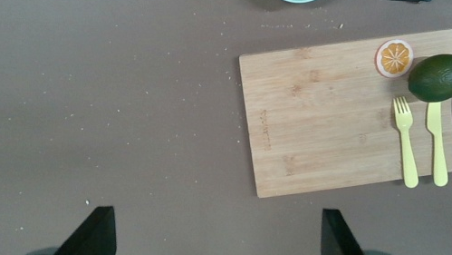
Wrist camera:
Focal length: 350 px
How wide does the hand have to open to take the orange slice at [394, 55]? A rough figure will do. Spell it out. five centimetres
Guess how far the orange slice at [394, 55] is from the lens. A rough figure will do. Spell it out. fifty-three centimetres
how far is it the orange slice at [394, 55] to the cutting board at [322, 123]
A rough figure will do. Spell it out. fifteen centimetres
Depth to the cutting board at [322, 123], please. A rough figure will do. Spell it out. fifty-five centimetres
